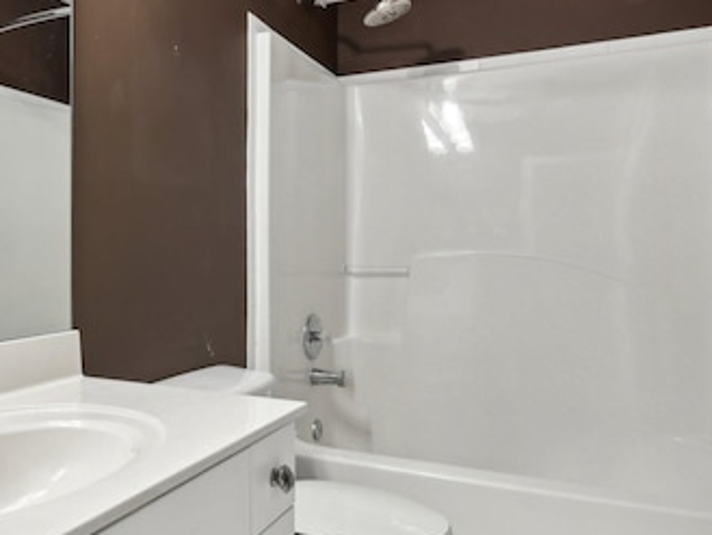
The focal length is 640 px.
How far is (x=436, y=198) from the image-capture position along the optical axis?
2.58 m

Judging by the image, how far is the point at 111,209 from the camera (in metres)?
1.35

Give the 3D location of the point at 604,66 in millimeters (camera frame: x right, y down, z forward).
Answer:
(855, -716, 2405)

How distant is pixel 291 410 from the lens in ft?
3.36

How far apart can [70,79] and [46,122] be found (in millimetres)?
118

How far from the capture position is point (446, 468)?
1877 millimetres

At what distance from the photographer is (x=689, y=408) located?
2.30 m

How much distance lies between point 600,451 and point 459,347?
0.56 meters

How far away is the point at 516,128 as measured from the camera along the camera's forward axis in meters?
2.49

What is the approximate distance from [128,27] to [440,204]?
4.84ft

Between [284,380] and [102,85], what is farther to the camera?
[284,380]

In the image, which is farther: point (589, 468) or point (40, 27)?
point (589, 468)

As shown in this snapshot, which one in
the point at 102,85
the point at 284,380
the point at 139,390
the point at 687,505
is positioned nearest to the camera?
the point at 139,390

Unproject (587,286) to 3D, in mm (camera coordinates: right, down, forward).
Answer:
(791, 64, 2425)

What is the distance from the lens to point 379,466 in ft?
6.08

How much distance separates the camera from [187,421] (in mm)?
914

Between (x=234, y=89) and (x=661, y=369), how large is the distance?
168 centimetres

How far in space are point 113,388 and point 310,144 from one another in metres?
1.42

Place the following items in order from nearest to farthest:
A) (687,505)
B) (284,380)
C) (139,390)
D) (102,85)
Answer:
(139,390) < (102,85) < (687,505) < (284,380)

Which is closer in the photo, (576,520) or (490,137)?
(576,520)

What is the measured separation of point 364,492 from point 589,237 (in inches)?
51.4

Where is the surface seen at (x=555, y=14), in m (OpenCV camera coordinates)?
(0.73, -0.96, 2.54)

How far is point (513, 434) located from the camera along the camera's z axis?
244cm
